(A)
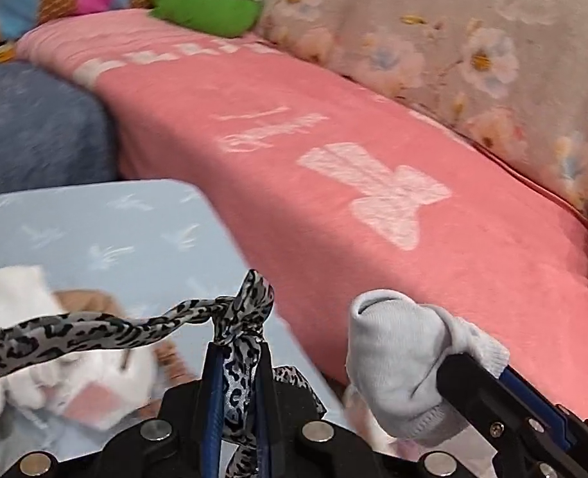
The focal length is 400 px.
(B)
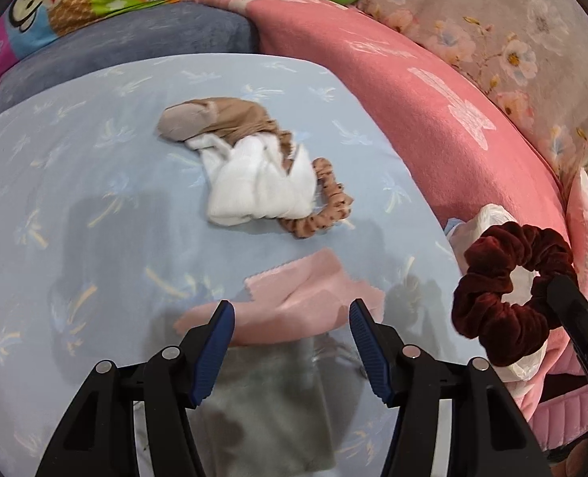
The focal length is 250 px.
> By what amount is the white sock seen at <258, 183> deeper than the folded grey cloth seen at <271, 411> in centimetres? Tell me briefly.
Estimated 3.4 centimeters.
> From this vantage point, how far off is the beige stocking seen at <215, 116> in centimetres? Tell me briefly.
Roughly 16.0 centimeters.
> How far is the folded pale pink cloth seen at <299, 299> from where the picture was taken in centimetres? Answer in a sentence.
I'd estimate 14.7 centimeters.
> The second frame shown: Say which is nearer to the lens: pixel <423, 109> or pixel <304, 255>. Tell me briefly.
Pixel <304, 255>.
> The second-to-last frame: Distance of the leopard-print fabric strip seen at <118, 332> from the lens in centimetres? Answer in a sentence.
I'd estimate 10.9 centimeters.
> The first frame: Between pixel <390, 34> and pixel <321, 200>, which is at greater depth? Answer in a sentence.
Pixel <390, 34> sits farther back.
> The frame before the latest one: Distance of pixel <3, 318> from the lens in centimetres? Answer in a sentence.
It's roughly 22.3 centimeters from the lens.
